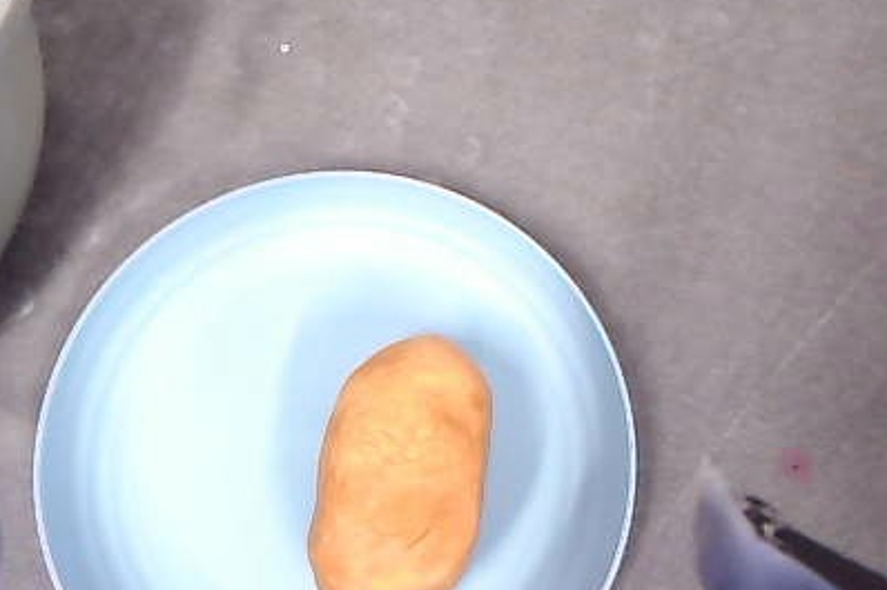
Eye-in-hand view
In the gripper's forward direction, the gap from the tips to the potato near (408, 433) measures 0.163 m.
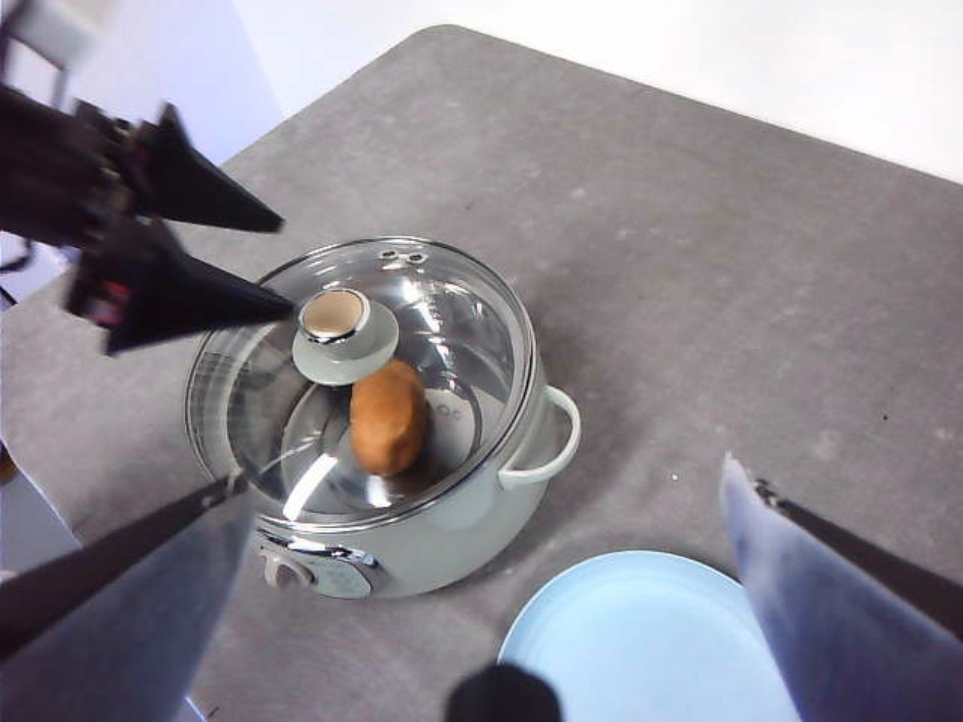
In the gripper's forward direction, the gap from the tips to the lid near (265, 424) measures 0.365 m.
